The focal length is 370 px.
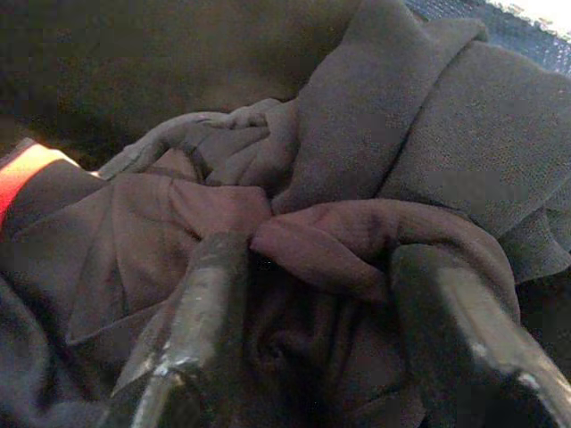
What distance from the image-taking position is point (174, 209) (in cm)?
12.1

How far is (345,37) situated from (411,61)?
2.3cm

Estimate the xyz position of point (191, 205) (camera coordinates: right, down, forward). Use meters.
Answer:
(-0.033, -0.003, 0.121)

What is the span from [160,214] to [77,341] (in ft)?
0.148

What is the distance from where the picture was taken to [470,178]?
10.1 centimetres

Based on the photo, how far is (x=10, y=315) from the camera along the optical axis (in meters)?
0.109

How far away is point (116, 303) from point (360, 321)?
7.4 centimetres

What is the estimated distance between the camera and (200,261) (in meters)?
0.079

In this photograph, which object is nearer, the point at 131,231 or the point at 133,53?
the point at 131,231

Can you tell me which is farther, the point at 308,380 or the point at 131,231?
the point at 131,231

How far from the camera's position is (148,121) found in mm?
197

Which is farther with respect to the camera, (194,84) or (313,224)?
(194,84)

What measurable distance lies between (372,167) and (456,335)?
57 millimetres

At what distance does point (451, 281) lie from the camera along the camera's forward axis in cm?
7.1

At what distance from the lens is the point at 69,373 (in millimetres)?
105

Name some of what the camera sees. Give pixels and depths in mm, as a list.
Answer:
- dark clothes (375, 152): 105 mm

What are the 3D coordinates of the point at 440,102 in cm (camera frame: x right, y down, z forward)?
(4.4, -3.3, 10.4)

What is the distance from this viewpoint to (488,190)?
10.0 centimetres
